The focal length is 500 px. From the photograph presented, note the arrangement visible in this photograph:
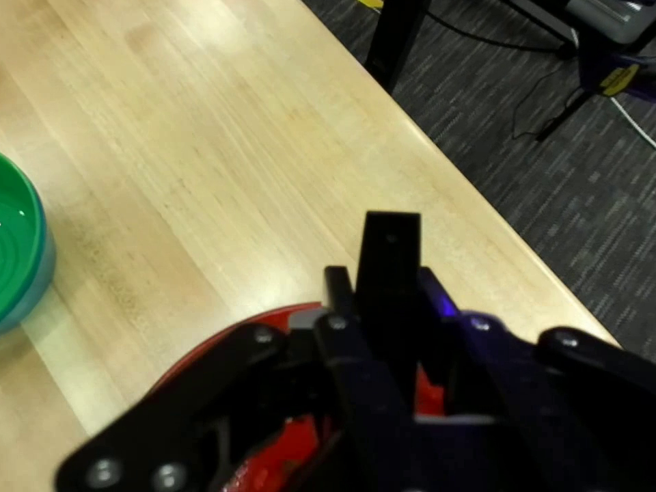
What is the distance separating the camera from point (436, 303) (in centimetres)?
14.5

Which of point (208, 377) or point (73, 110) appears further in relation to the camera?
point (73, 110)

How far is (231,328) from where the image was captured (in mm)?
285

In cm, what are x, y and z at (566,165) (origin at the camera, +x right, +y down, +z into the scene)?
(72.1, -24.6, 158.0)

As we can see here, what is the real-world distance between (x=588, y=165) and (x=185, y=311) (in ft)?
5.180

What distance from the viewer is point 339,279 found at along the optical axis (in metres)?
0.157

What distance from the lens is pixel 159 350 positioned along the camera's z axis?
298 millimetres

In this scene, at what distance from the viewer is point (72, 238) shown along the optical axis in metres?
0.311

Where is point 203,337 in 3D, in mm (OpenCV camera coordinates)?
(-76, 56, 303)

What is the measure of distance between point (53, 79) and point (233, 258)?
184mm

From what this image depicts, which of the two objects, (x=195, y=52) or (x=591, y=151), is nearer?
(x=195, y=52)

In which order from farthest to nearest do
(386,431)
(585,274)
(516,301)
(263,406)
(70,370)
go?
(585,274) → (516,301) → (70,370) → (263,406) → (386,431)

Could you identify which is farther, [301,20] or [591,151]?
[591,151]

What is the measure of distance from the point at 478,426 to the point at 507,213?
149.8cm

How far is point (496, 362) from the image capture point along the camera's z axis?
0.349 feet

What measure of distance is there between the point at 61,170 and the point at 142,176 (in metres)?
0.054

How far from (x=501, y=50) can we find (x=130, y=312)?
5.567 feet

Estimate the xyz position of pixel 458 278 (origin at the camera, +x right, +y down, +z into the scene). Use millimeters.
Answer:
(84, 21, 332)

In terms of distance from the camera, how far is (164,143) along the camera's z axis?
1.104ft

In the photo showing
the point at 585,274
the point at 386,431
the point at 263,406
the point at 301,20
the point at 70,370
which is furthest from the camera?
the point at 585,274

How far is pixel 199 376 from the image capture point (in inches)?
3.97

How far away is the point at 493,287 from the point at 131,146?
0.847 feet

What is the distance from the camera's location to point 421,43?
166.8cm
